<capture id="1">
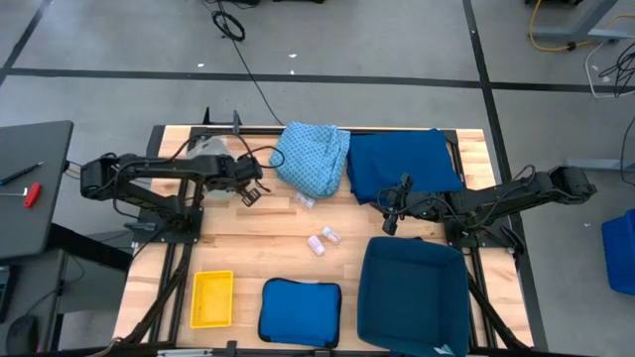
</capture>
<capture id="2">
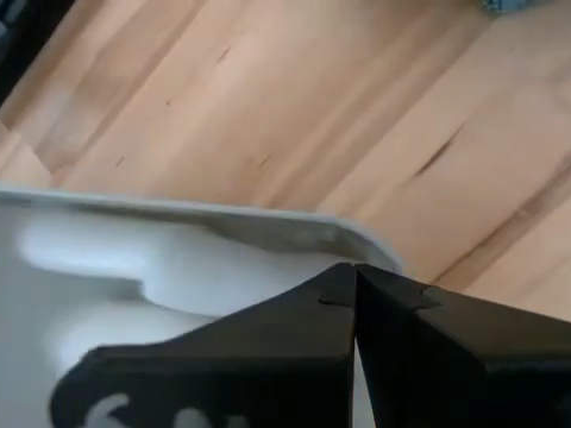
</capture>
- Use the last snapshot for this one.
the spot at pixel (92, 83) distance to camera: 23cm
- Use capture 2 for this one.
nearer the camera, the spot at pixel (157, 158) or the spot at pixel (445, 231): The spot at pixel (445, 231)
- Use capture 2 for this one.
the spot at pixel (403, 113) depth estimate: 17cm
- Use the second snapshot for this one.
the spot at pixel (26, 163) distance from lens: 25cm
